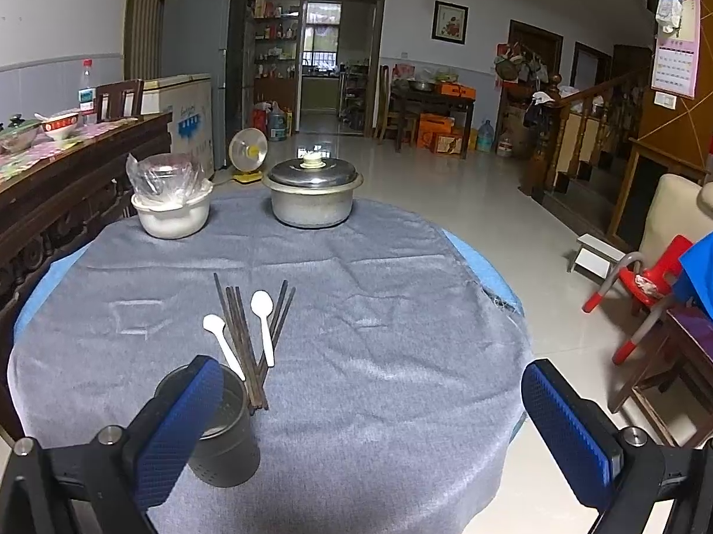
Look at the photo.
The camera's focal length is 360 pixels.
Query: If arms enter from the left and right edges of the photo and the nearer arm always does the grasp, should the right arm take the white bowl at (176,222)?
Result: no
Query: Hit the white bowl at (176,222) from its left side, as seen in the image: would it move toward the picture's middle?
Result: yes
